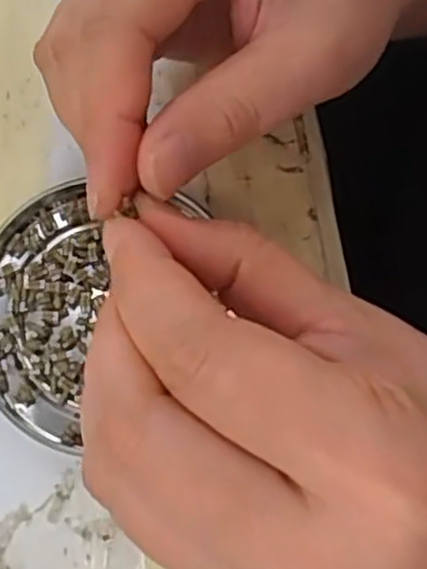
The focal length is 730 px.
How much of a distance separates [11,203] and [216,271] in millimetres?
91

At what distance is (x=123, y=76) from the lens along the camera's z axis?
0.16 meters

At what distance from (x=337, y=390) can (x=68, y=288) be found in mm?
104

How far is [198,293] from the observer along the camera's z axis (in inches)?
5.65

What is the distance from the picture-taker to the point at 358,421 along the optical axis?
0.437 feet

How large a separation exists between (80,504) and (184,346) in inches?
3.52

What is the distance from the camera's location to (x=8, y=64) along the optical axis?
0.24m

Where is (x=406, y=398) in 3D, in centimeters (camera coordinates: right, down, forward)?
(3.5, 2.0, 14.3)

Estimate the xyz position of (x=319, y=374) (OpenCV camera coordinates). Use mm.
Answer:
(19, 15, 138)

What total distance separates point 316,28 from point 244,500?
10.9 centimetres

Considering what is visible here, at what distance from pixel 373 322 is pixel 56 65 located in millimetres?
98

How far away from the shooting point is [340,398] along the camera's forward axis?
13.5 cm

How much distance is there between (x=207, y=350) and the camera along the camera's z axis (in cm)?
13.7

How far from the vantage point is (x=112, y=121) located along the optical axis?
0.16 meters

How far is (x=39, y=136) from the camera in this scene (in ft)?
0.77

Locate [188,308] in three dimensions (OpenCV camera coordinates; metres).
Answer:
(-0.005, 0.004, 0.141)

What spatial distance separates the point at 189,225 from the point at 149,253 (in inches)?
0.62

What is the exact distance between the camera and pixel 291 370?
13.7 centimetres
